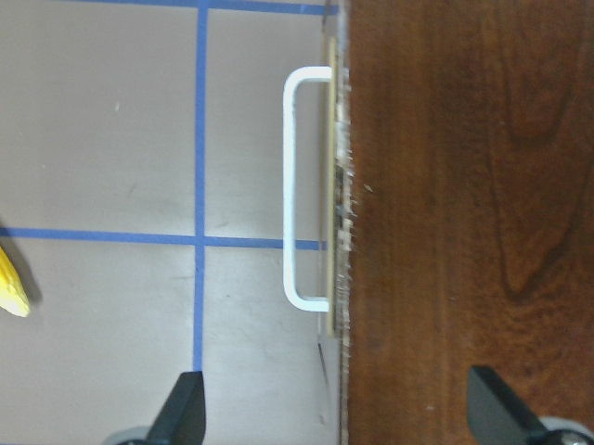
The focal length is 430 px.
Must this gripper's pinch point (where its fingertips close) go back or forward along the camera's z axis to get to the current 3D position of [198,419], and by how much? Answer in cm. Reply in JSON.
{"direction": "back", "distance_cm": 2.3}

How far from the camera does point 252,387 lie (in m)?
0.476

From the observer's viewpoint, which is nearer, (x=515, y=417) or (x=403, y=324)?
(x=515, y=417)

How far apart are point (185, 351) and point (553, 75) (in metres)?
0.417

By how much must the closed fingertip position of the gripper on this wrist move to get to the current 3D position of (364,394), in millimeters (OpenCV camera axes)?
(26, 44, 97)

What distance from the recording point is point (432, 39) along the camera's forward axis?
0.778 feet

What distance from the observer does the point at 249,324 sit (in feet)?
1.538

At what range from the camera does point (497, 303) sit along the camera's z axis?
10.00 inches

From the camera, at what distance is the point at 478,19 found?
237mm

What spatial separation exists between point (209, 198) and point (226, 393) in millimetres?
216

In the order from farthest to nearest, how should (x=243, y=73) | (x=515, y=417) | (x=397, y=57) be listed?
(x=243, y=73), (x=397, y=57), (x=515, y=417)

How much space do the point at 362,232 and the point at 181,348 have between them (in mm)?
306

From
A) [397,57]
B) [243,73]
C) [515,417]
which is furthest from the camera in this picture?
[243,73]

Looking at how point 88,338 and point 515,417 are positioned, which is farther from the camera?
point 88,338

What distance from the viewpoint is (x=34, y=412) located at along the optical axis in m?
0.472

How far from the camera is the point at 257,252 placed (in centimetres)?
46.1

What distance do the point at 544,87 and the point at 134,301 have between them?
41.7 cm

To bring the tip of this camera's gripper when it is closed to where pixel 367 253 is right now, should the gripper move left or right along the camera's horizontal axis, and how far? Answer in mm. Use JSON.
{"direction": "right", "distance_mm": 26}

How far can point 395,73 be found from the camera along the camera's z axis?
0.781 ft

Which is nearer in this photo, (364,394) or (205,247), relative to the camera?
(364,394)

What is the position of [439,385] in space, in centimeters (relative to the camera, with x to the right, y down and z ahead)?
(8.4, 9.7, 25.8)

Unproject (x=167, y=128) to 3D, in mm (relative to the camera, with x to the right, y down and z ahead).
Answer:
(-137, -100, 446)

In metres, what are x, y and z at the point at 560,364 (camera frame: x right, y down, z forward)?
(0.157, 0.085, 0.259)

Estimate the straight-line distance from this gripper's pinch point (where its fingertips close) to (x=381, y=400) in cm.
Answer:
11.5

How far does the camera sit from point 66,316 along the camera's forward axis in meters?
0.463

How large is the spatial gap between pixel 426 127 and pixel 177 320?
1.120ft

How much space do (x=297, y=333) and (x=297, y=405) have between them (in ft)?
0.274
